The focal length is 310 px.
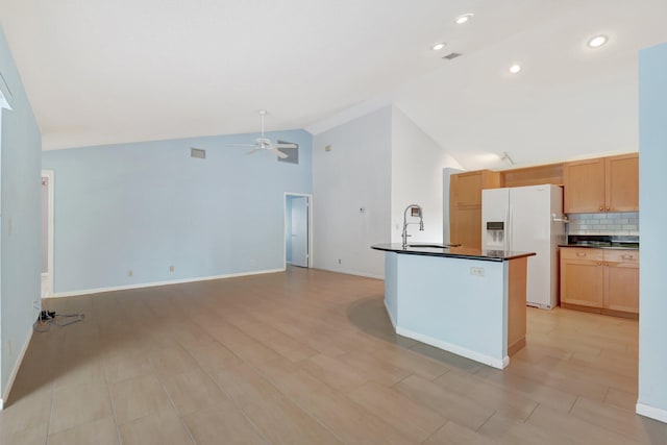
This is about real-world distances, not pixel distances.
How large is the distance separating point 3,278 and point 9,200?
2.04 ft

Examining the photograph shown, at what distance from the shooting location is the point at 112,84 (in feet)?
9.77

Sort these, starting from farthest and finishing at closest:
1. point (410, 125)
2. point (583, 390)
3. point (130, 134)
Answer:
point (410, 125)
point (130, 134)
point (583, 390)

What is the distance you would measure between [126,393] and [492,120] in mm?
6400

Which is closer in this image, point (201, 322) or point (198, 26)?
point (198, 26)

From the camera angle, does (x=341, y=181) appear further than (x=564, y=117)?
Yes

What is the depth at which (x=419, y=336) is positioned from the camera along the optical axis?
3.12m

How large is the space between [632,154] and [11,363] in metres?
6.58

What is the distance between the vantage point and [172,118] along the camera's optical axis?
451 cm

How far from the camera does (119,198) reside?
5547mm

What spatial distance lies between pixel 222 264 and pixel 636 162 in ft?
22.8

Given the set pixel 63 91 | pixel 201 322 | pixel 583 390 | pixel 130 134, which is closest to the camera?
pixel 583 390

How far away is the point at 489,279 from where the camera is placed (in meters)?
2.61

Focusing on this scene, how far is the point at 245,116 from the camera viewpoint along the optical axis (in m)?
5.20

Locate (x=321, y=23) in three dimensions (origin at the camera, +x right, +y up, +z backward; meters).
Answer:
(-0.10, 1.70, -2.68)

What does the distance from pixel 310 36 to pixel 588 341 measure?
400 centimetres

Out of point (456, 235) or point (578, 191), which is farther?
point (456, 235)

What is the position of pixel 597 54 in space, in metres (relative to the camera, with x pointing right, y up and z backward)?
(3.42, 2.17, -4.06)

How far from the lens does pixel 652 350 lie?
1.88 metres

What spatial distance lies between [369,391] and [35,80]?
3.67m

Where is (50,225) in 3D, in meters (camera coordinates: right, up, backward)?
(-4.51, -0.05, -4.99)

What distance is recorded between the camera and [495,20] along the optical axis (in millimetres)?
3402

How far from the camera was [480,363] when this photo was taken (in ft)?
8.64
